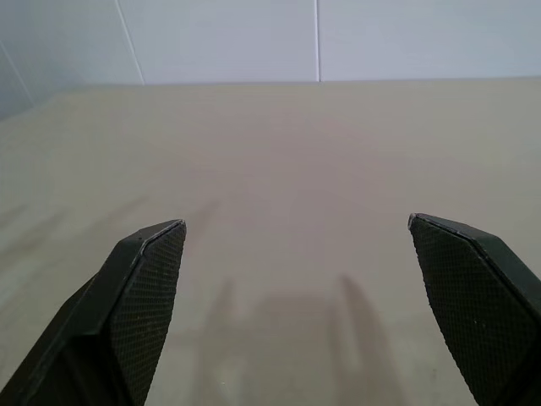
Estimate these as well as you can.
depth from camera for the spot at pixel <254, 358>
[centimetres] I'd estimate 17.8 centimetres.
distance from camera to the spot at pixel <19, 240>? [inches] The spot at pixel <19, 240> sits about 11.6 inches away.
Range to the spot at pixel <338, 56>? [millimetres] I'd say 526 millimetres.
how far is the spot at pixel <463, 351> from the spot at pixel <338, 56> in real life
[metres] Somewhere around 0.528 metres.
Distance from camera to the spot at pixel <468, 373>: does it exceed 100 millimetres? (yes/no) No.
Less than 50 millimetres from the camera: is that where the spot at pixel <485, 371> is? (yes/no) No.
